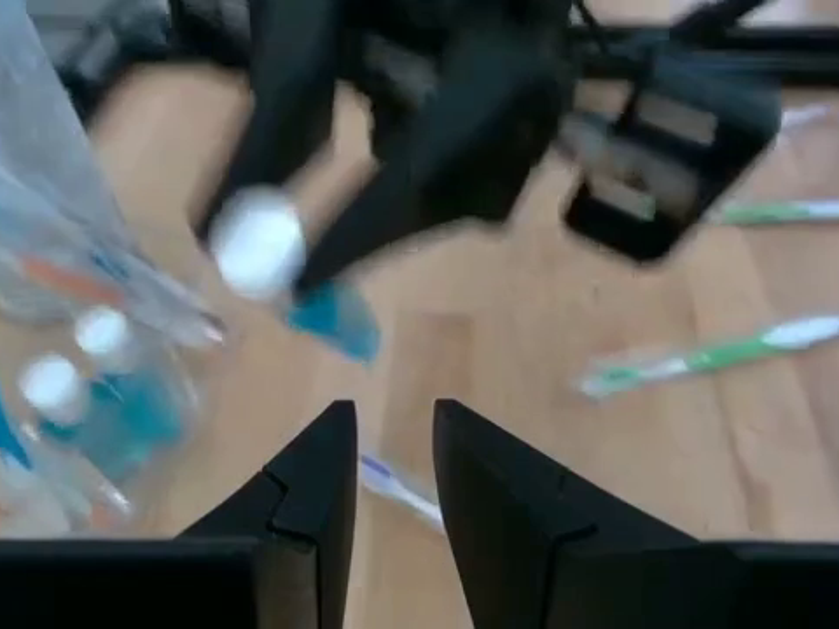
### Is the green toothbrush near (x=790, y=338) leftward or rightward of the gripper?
right

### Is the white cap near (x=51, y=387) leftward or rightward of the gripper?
left

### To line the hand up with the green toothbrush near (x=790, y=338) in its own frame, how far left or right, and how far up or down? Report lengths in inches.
10.3 right, 2.7 down

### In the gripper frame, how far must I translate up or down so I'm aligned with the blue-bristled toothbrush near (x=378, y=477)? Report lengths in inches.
4.8 down

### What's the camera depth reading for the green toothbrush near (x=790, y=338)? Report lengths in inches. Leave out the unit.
13.2

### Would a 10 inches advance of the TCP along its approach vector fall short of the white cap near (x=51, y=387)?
no

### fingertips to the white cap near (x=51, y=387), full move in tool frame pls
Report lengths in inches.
5.1 left, 2.0 down, 4.5 forward

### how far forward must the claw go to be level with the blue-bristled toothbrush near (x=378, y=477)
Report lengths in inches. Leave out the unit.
5.9

